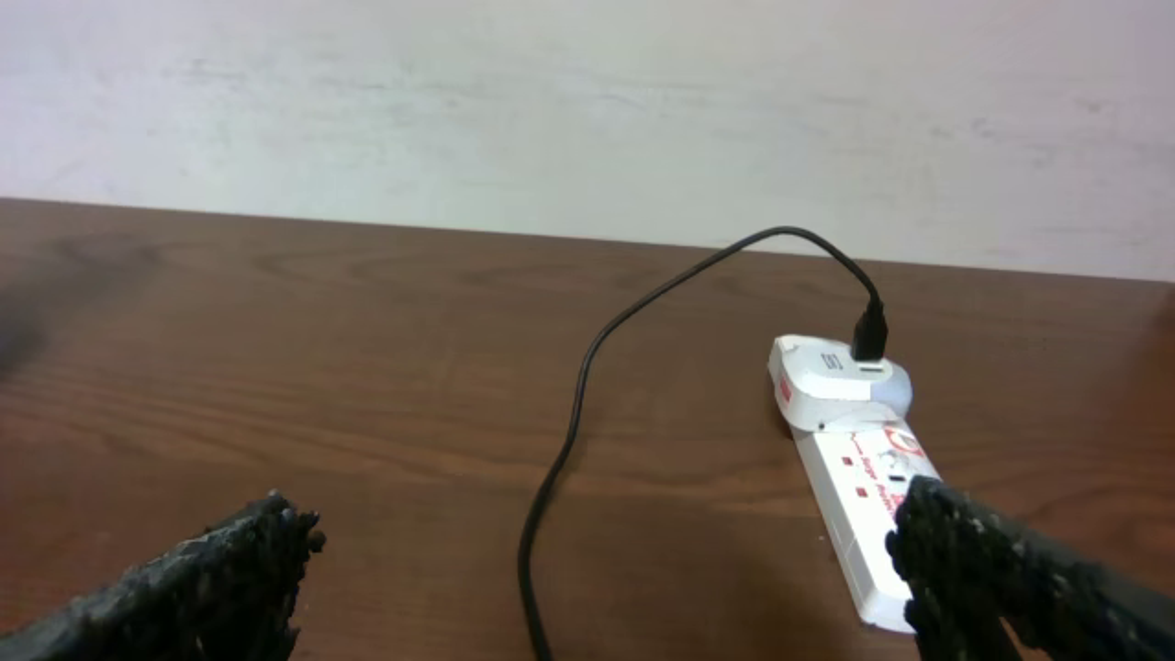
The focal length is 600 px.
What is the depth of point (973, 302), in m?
0.533
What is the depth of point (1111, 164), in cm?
54.1
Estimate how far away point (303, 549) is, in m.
0.095
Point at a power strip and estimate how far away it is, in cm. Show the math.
Location: (841, 397)
Opposite edges: (815, 496), (925, 454)
Size in the image = sqrt((925 - 815)^2 + (496 - 454)^2) = 118 px
Physical size: about 6.4 cm
Depth = focal length * physical size / size in the image = 600 * 6.4 / 118 = 32.5 cm
